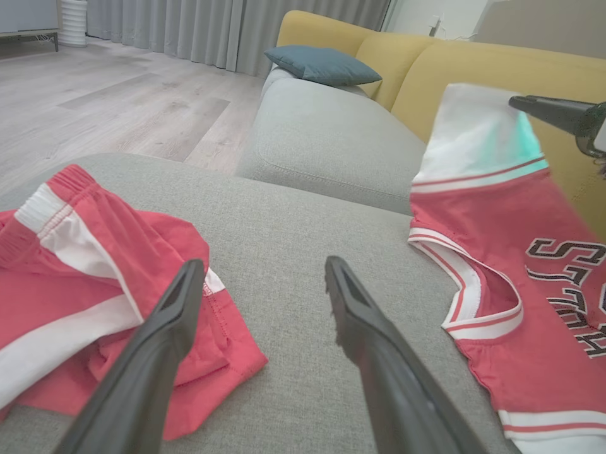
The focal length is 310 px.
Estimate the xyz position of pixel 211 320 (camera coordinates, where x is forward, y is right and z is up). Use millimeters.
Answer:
(207, -64, -65)

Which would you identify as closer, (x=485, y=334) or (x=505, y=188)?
(x=485, y=334)

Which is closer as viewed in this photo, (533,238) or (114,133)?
(533,238)

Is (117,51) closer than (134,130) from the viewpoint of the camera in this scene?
No

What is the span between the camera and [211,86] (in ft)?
8.26

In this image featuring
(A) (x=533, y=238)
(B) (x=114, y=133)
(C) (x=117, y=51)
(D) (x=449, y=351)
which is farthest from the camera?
(C) (x=117, y=51)

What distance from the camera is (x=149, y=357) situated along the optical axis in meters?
0.06

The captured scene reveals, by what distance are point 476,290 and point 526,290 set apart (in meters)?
0.05

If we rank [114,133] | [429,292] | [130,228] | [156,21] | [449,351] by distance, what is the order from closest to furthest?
[130,228]
[449,351]
[429,292]
[114,133]
[156,21]

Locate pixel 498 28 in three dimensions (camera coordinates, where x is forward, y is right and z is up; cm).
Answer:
(147.8, 86.7, 88.8)

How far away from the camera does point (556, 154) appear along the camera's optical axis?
0.66 meters

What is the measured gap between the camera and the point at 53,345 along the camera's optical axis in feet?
0.43

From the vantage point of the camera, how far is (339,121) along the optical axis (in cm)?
88.3

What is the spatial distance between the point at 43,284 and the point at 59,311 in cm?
1.9

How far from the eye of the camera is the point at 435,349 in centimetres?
25.2

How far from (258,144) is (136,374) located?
0.67m

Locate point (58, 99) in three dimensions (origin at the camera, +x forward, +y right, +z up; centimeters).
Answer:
(142.4, -124.3, 66.1)

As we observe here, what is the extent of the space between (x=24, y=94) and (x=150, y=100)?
2.100ft

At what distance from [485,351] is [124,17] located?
4133 mm

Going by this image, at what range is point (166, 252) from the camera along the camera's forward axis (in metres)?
0.18

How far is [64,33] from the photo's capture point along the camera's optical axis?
236.2 centimetres

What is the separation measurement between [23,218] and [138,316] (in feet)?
0.23

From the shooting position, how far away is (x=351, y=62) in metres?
1.68
